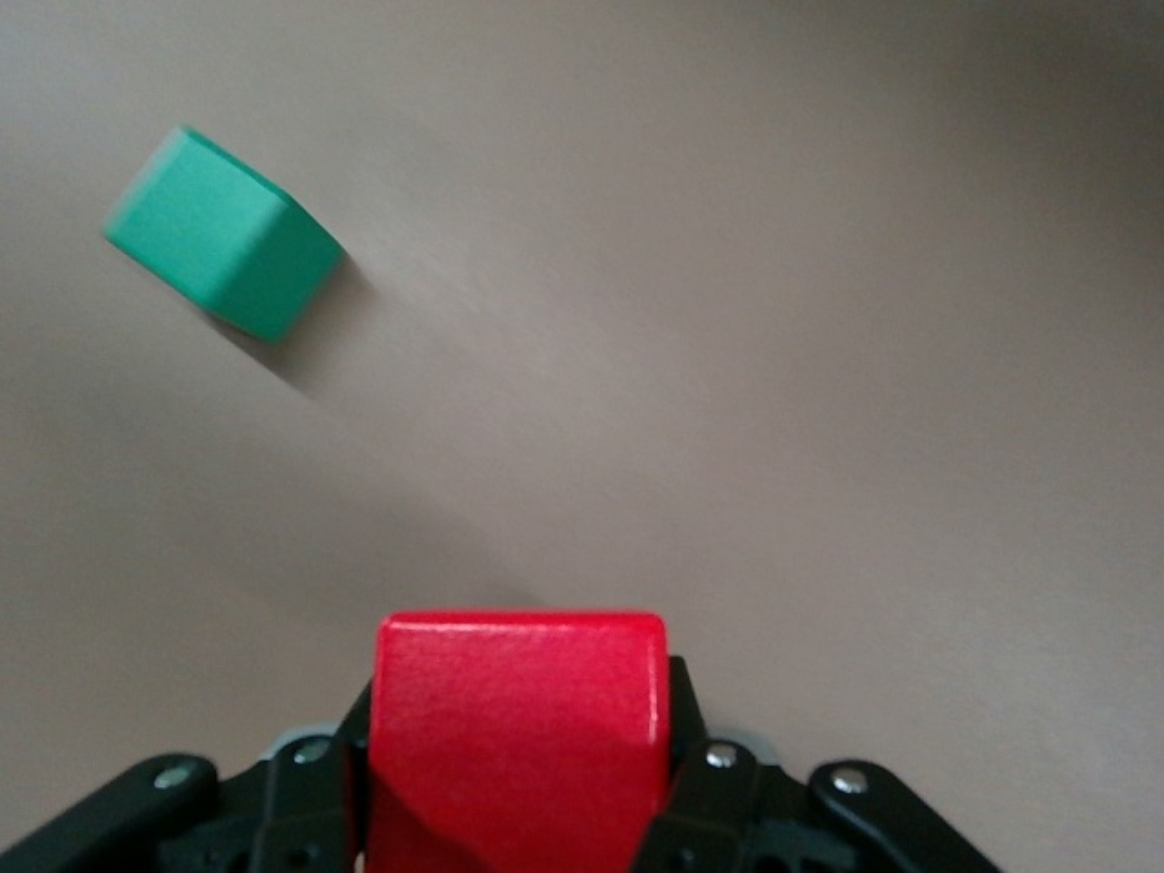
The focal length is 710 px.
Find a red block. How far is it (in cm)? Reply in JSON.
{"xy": [519, 744], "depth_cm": 11.7}
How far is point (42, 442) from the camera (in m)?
0.28
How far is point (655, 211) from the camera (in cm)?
28.3
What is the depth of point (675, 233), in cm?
28.1
